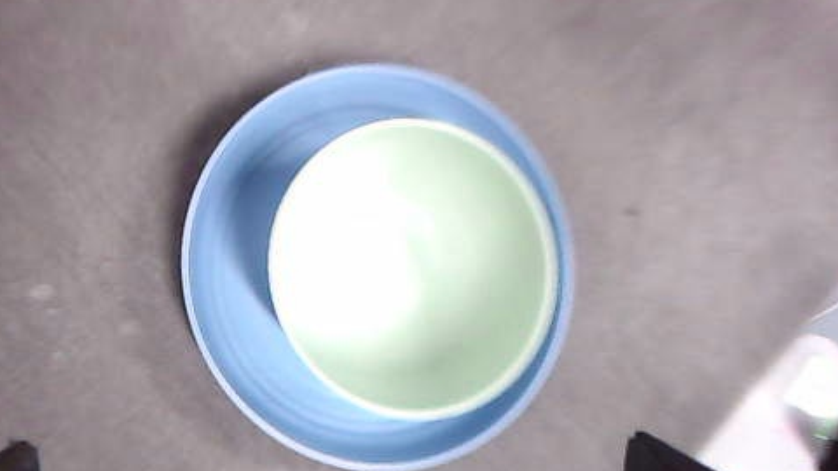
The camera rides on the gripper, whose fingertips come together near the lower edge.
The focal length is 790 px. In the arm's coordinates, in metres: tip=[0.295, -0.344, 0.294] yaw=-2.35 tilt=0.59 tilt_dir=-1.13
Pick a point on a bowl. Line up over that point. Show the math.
Bowl: pixel (414, 264)
Going straight down, the gripper lands at: (214, 439)
Error right in the image ≈ 0.100 m
Error up in the image ≈ 0.088 m
Image right, in the arm's axes = (cos(yaw), sin(yaw)) = (cos(-2.35), sin(-2.35)) = (-0.703, -0.711)
Image up, in the arm's axes = (-sin(yaw), cos(yaw)) = (0.711, -0.703)
Move = error right · image right + error up · image up = 0.100 · (-0.703, -0.711) + 0.088 · (0.711, -0.703) = (-0.008, -0.133) m
Goal = tip + move = (0.295, -0.344) + (-0.008, -0.133) = (0.287, -0.477) m
Distance to move = √((-0.008)² + (-0.133)²) = 0.133 m
Lined up before moving (within 0.02 m)? 0.133 ≥ 0.02, so no
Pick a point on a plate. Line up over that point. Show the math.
Plate: pixel (233, 269)
Going straight down, the gripper lands at: (214, 439)
Error right in the image ≈ 0.005 m
Error up in the image ≈ 0.081 m
Image right, in the arm's axes = (cos(yaw), sin(yaw)) = (cos(-2.35), sin(-2.35)) = (-0.703, -0.711)
Image up, in the arm's axes = (-sin(yaw), cos(yaw)) = (0.711, -0.703)
Move = error right · image right + error up · image up = 0.005 · (-0.703, -0.711) + 0.081 · (0.711, -0.703) = (0.054, -0.060) m
Goal = tip + move = (0.295, -0.344) + (0.054, -0.060) = (0.349, -0.404) m
Distance to move = √(0.054² + (-0.060)²) = 0.081 m
Lined up before moving (within 0.02 m)? 0.081 ≥ 0.02, so no
